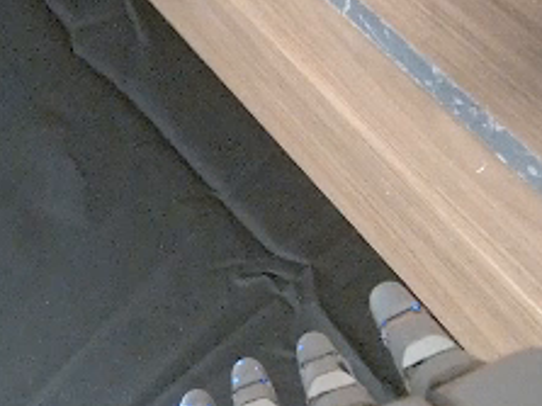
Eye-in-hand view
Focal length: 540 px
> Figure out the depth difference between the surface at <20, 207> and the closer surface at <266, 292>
9.5 cm
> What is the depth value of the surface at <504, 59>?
24.0 cm
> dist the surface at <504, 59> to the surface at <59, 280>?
45.8 cm
